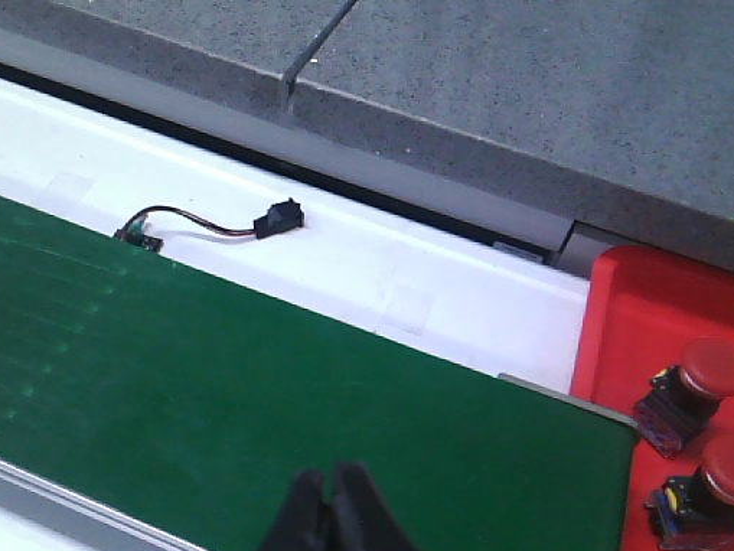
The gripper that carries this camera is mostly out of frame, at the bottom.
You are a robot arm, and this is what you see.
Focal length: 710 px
**Question:** How far do I shift left or right to line up with the green conveyor belt at (x=142, y=381)? Answer in cm. Round it. Tell me briefly.
**Answer:** 10 centimetres left.

**Question:** Tell me the sideways offset of the red button at (x=714, y=367) relative to the end effector. Answer in cm. Round it. Tell me briefly.
**Answer:** Should be 21 centimetres right.

**Question:** By how much should the gripper move forward to bring its tips level with the green conveyor belt at (x=142, y=381)? Answer in cm. Round it. Tell me briefly.
**Answer:** The green conveyor belt at (x=142, y=381): 24 centimetres.

**Question:** By how much should the gripper move forward to bring its tips level with the red button at (x=714, y=367)? Answer in cm. Round it. Tell me briefly.
**Answer:** About 27 centimetres.

